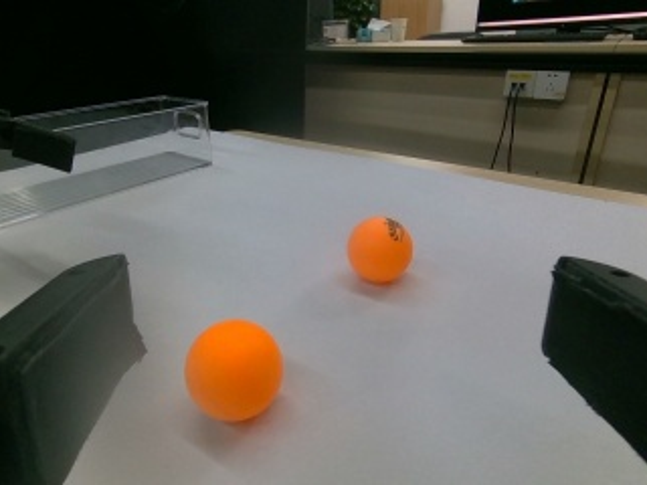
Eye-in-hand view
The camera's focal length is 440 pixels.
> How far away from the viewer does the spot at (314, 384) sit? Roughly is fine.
8 inches from the camera.
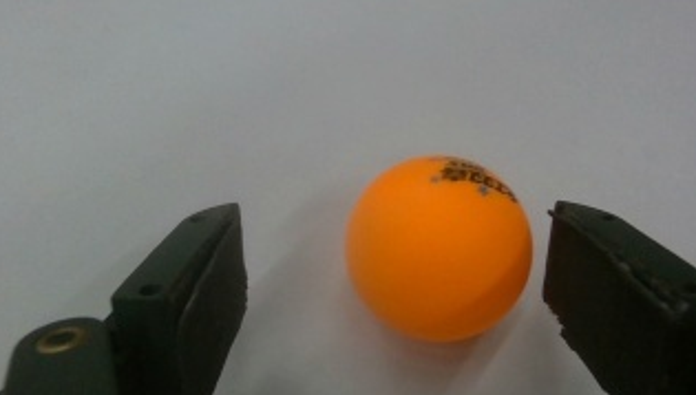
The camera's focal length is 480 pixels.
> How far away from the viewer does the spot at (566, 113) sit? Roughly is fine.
6 inches from the camera.
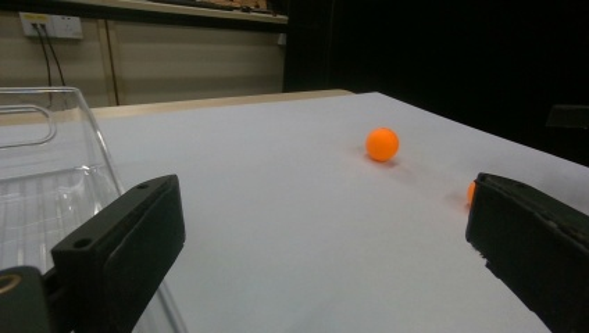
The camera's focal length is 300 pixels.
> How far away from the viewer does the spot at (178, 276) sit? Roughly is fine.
7 inches from the camera.
